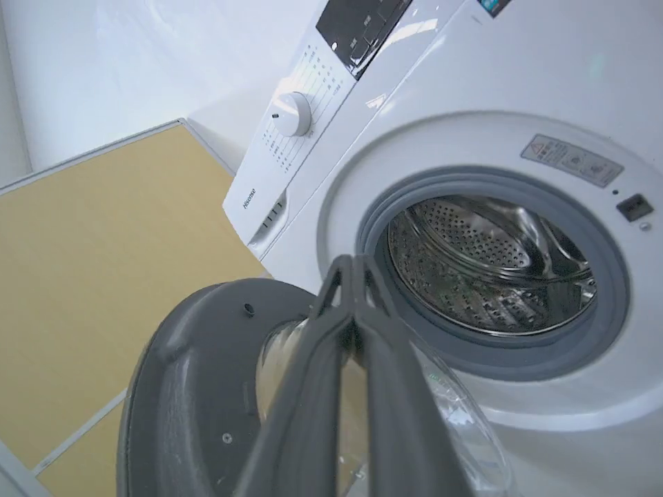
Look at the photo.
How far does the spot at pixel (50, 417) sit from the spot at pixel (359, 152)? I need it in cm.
101.6 cm
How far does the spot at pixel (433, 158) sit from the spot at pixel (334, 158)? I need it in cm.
13.7 cm
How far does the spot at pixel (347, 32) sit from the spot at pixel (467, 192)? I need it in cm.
22.0 cm
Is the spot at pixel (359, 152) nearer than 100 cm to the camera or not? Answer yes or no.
Yes
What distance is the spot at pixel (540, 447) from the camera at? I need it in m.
0.512 m
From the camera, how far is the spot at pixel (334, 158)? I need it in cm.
45.4 cm
